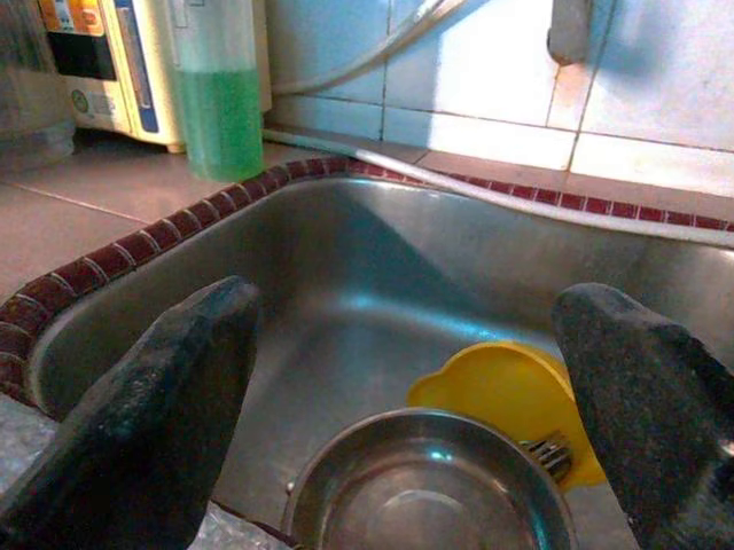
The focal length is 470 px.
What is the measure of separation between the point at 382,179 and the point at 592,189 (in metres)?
0.185

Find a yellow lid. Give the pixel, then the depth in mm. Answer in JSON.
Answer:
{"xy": [505, 390], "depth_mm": 329}

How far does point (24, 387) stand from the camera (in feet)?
0.631

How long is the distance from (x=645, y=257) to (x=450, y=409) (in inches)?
7.50

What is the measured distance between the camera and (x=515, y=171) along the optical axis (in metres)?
0.433

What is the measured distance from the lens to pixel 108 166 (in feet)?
1.276

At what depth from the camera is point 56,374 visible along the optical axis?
216 mm

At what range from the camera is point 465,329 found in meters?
0.435

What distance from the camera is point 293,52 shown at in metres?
0.496

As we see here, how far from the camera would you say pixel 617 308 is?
0.082m

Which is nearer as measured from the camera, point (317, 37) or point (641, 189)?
point (641, 189)

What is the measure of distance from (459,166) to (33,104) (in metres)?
0.370

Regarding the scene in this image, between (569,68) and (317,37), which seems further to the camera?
(317,37)

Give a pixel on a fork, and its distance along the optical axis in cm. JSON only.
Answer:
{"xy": [551, 452], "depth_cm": 31.1}

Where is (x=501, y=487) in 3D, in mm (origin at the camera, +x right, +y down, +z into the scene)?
(90, 148, 308)

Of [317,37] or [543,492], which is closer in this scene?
[543,492]

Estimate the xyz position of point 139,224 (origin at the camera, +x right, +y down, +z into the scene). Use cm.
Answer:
(-15.3, -3.0, 30.3)

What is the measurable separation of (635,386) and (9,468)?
0.158 meters

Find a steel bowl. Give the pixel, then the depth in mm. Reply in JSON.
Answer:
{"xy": [424, 481], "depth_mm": 321}

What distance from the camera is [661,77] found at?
0.381 meters
